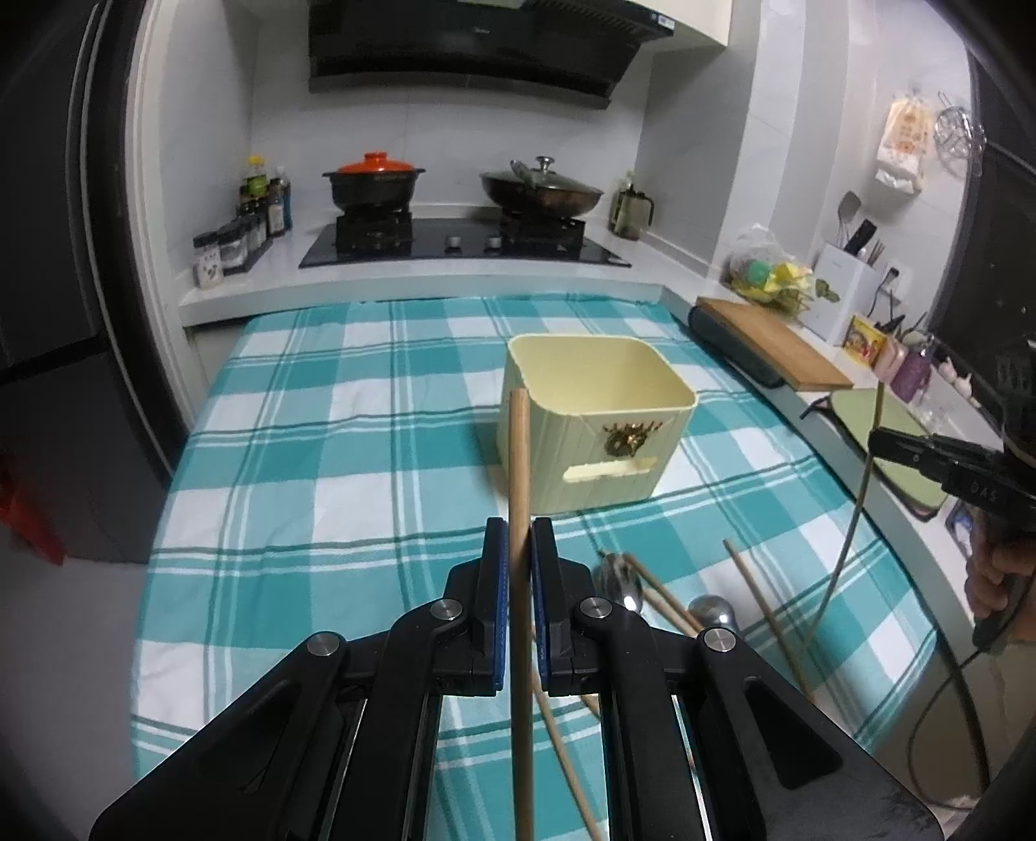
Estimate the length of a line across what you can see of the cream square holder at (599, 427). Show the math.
Actual size ≈ 17.8 cm
Edges: (596, 335), (596, 508)
Size in pixels = 508 - 335 = 173 px
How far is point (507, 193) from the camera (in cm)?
82.6
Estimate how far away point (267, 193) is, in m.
0.78
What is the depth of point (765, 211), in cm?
83.0
